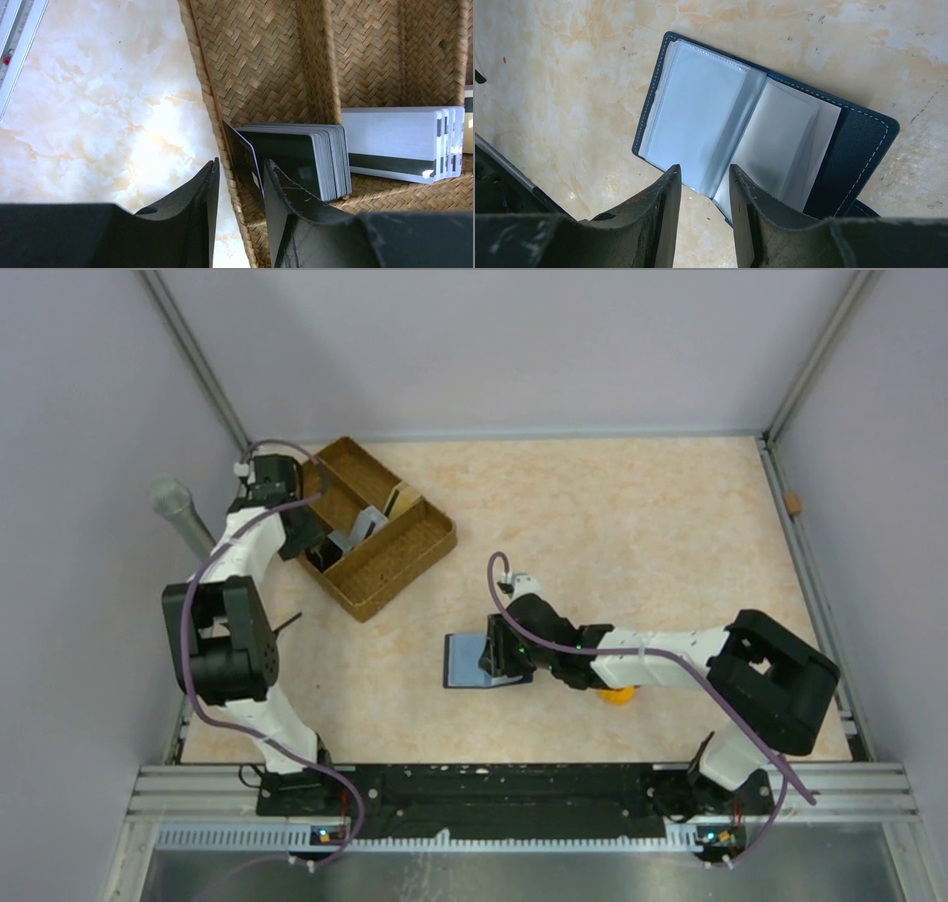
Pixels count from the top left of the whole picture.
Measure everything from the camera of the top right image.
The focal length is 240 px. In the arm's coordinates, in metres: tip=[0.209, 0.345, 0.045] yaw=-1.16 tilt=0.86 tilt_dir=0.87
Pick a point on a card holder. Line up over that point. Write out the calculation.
Card holder: pixel (859, 145)
Where the gripper would land: (720, 162)
Error right in the image ≈ 0.083 m
Error up in the image ≈ 0.017 m
Image right, in the arm's axes = (cos(yaw), sin(yaw)) = (cos(-1.16), sin(-1.16)) = (0.399, -0.917)
Image up, in the arm's axes = (-sin(yaw), cos(yaw)) = (0.917, 0.399)
Move = error right × image right + error up × image up = 0.083 × (0.399, -0.917) + 0.017 × (0.917, 0.399) = (0.049, -0.069) m
Target = tip + move = (0.209, 0.345) + (0.049, -0.069) = (0.258, 0.276) m
Distance to move = √(0.049² + (-0.069)²) = 0.085 m
Lined up to begin with (within 0.02 m)? 0.085 ≥ 0.02, so no
